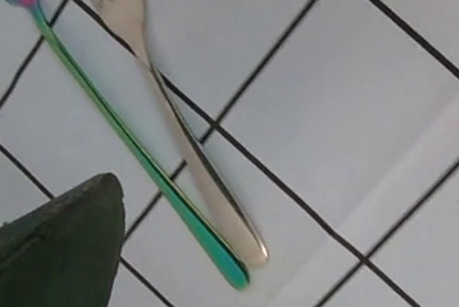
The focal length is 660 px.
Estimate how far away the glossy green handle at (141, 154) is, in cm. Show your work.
Actual size ~ 14.8 cm
Edge pixels: (33, 16), (245, 286)
Size in the image = sqrt((245 - 33)**2 + (286 - 16)**2) = 343 px
Distance = focal length * actual size / size in the image = 660 * 14.8 / 343 = 28.5 cm
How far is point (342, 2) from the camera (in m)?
0.249
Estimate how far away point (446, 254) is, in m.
0.260
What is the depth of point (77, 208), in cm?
12.0
